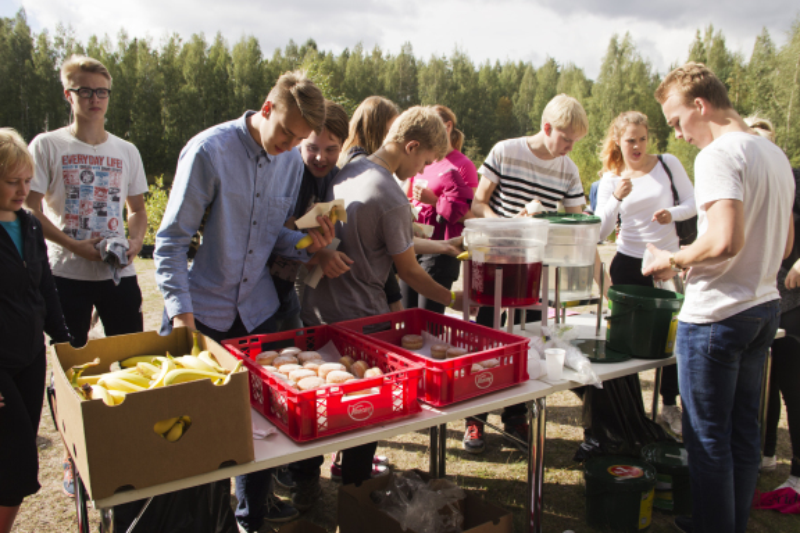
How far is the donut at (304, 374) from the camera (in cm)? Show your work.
Endpoints: (289, 378), (314, 371)
Actual size: about 8.1 cm
Size in the image = sqrt((314 - 289)^2 + (378 - 371)^2) = 26 px
Focal length: about 530 px
Depth = focal length * actual size / size in the image = 530 * 8.1 / 26 = 165.1 cm
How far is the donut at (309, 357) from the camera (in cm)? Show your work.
Endpoints: (297, 357), (321, 356)
Actual size: about 8.5 cm
Size in the image = sqrt((321 - 297)^2 + (357 - 356)^2) = 24 px
Depth = focal length * actual size / size in the image = 530 * 8.5 / 24 = 187.7 cm
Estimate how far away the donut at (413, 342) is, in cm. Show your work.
Endpoints: (400, 342), (423, 342)
Actual size: about 9.0 cm
Size in the image = 423 - 400 = 23 px
Depth = focal length * actual size / size in the image = 530 * 9.0 / 23 = 207.4 cm
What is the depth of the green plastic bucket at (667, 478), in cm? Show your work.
Endpoints: (664, 441), (670, 513)
Actual size: about 35.6 cm
Size in the image = sqrt((670 - 664)^2 + (513 - 441)^2) = 72 px
Depth = focal length * actual size / size in the image = 530 * 35.6 / 72 = 262.1 cm
